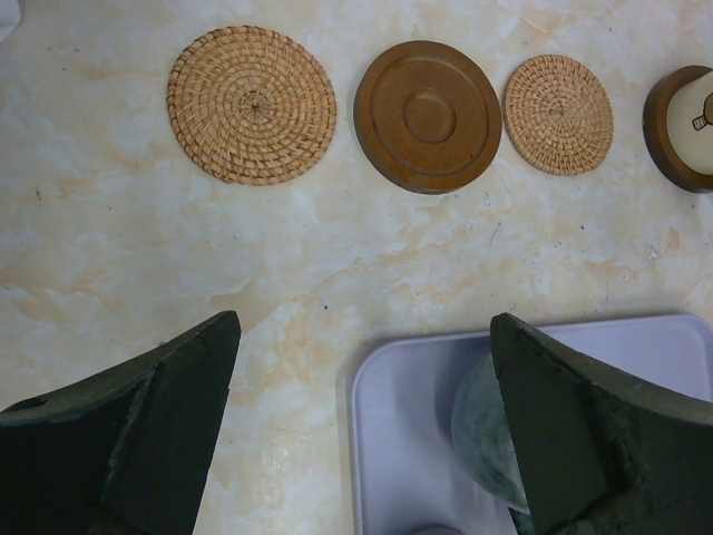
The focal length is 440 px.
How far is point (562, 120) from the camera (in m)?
0.336
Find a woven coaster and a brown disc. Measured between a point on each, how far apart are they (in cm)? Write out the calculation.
Woven coaster: pixel (251, 97), depth ≈ 27.9 cm
Brown disc: pixel (427, 108), depth ≈ 30.7 cm
Offset across the image ≈ 11.8 cm
Depth offset = 30.7 - 27.9 = 2.8 cm
Distance = sqrt(offset across the image^2 + depth offset^2) = sqrt(11.8^2 + 2.8^2) = 12.1 cm
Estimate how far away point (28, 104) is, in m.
0.252
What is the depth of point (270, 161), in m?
0.279
